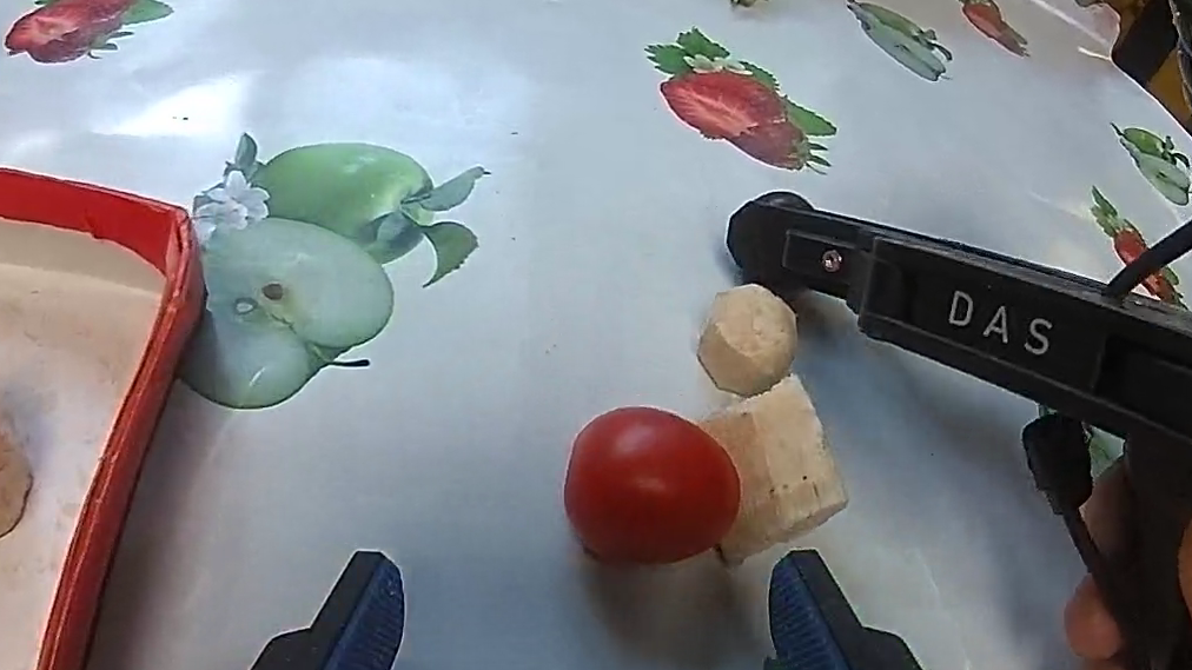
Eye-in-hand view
- i wonder if the tomato located at (x=650, y=489) is wider than 8 cm
Reply YES or NO.
- NO
